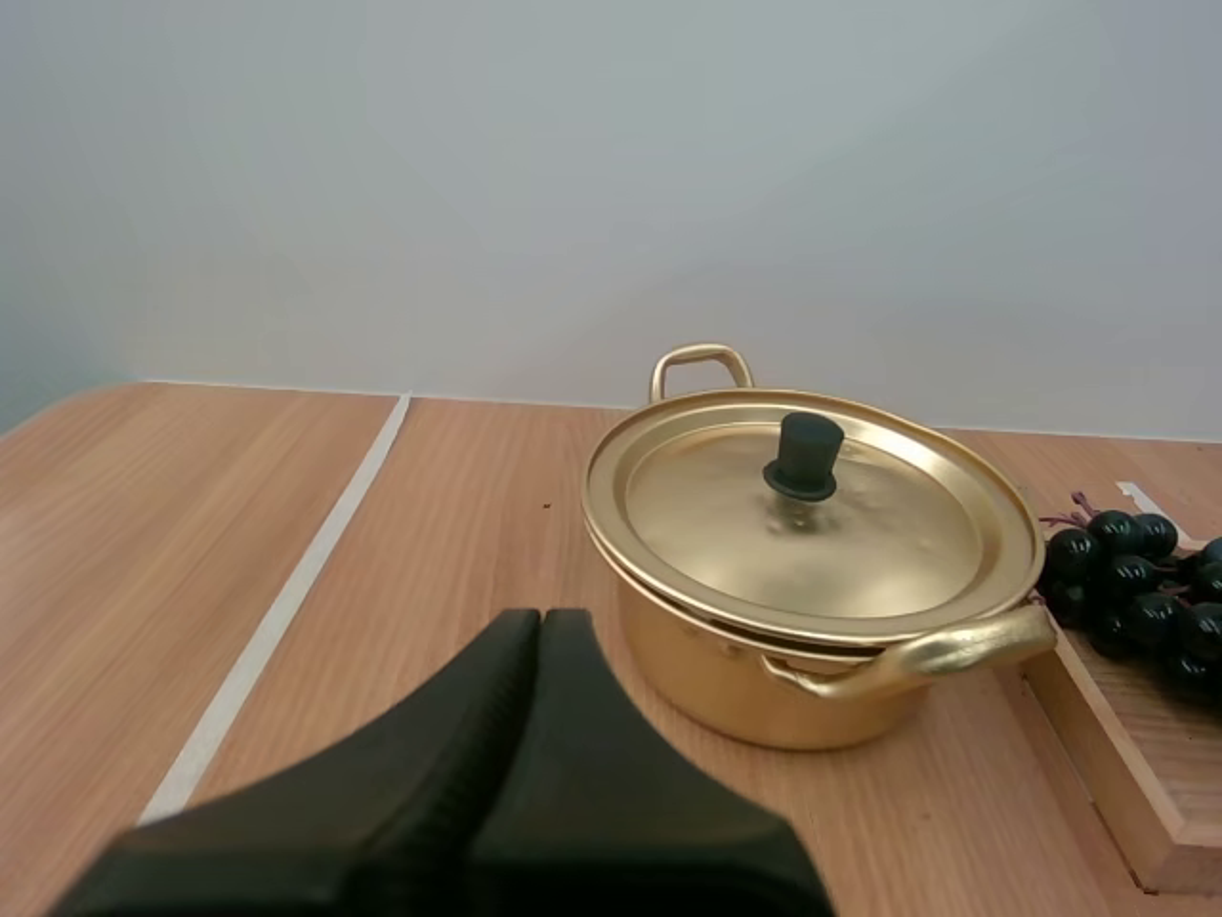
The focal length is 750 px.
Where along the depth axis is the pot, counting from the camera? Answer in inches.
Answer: 9.9
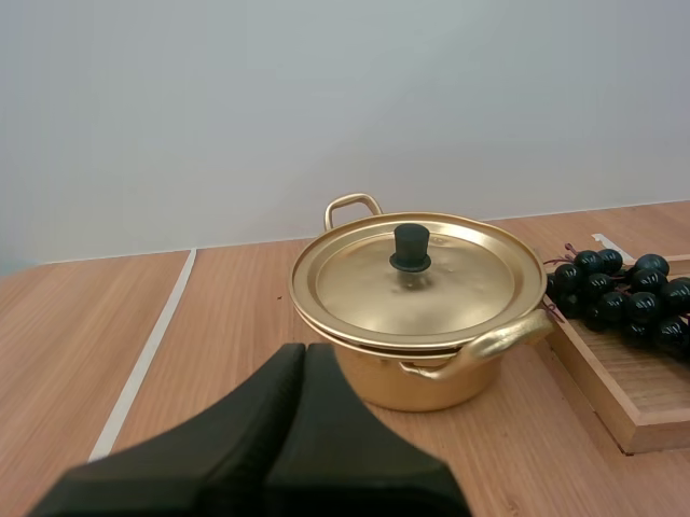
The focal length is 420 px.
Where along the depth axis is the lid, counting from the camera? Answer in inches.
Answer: 10.6
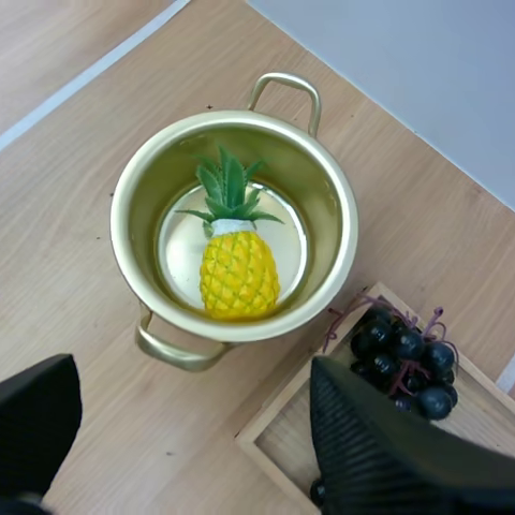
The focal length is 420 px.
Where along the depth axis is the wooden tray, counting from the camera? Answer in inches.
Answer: 12.2
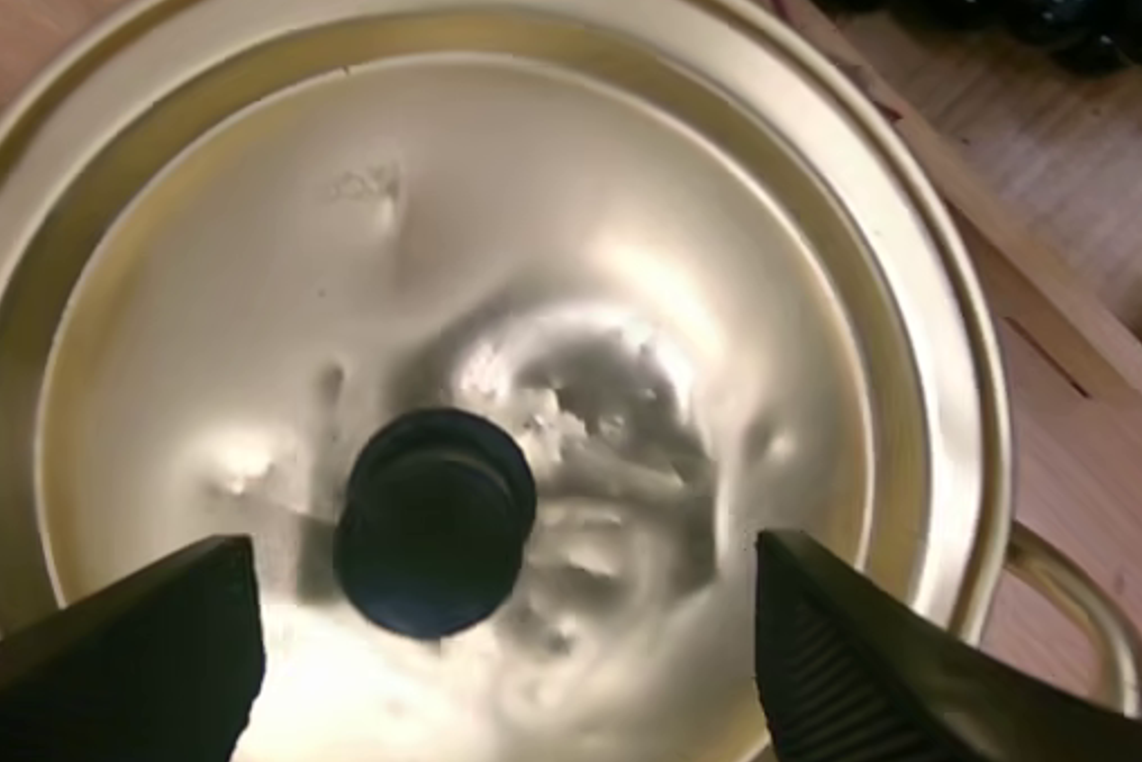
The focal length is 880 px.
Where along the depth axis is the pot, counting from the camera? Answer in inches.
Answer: 5.2
